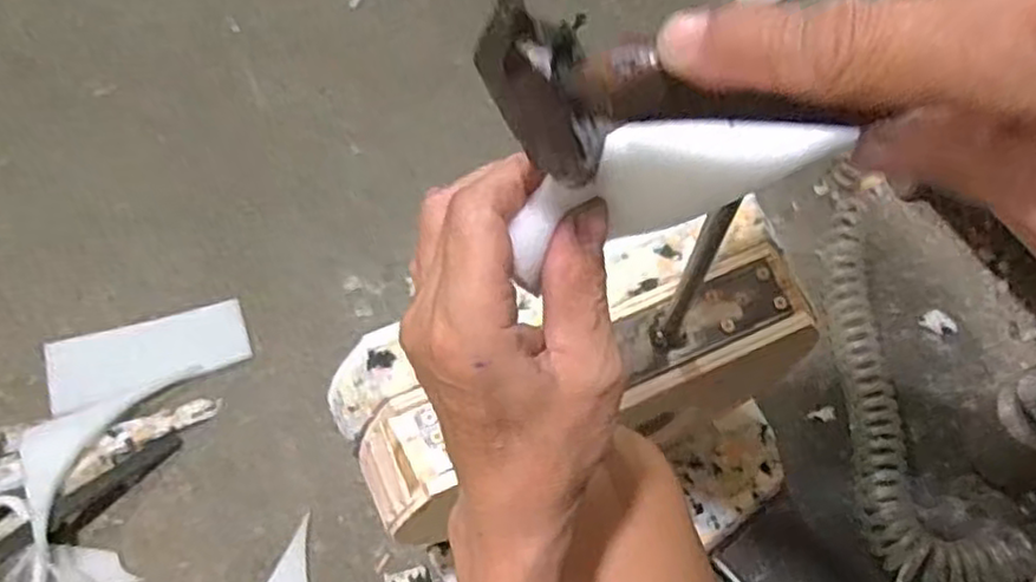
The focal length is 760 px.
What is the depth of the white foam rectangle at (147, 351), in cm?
89.5
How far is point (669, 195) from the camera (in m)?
0.231
